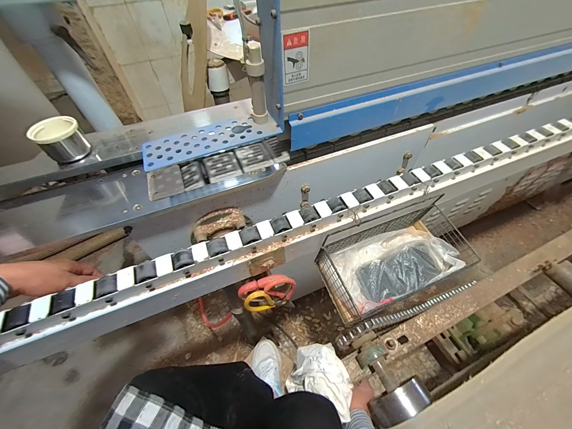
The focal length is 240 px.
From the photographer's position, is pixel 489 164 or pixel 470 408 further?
pixel 489 164

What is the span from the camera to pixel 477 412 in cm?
39.6

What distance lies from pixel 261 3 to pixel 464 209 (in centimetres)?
116.3

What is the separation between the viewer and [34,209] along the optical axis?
0.445 meters

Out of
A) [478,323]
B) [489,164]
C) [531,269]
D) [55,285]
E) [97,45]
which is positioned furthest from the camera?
[97,45]

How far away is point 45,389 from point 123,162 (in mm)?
1243

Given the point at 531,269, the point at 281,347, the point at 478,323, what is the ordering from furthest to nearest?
the point at 281,347 → the point at 478,323 → the point at 531,269

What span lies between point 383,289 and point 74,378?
1.375 metres

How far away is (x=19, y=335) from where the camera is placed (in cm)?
30.0

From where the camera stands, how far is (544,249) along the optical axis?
0.673 meters

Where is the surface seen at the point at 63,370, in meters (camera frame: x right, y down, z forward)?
(-0.980, 0.687, 1.065)

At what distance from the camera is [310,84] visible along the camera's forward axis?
0.370 m

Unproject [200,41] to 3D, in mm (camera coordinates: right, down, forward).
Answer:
(-281, -567, 795)

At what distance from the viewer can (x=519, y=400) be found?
1.330ft

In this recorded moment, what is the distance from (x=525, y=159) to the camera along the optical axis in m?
0.531

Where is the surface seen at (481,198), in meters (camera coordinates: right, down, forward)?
(0.860, -0.068, 1.064)

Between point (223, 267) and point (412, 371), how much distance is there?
3.500 ft

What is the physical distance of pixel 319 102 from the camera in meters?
0.401

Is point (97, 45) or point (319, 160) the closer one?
point (319, 160)

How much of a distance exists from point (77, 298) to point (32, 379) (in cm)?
124.9

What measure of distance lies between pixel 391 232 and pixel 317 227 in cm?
20.2

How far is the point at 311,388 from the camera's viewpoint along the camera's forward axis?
49.0 centimetres
